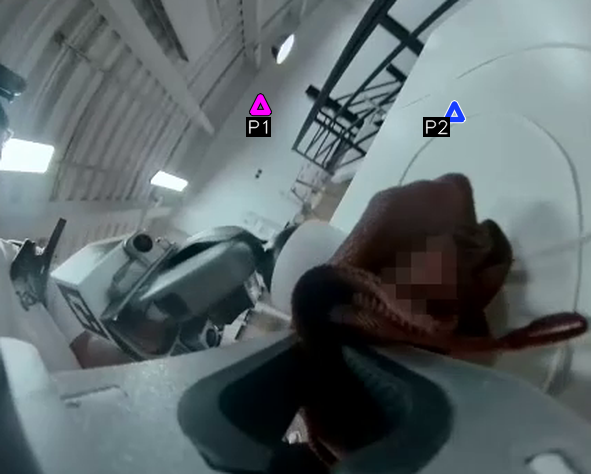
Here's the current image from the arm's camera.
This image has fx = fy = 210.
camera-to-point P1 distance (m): 4.2
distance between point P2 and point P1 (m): 5.0
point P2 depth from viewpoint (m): 0.2
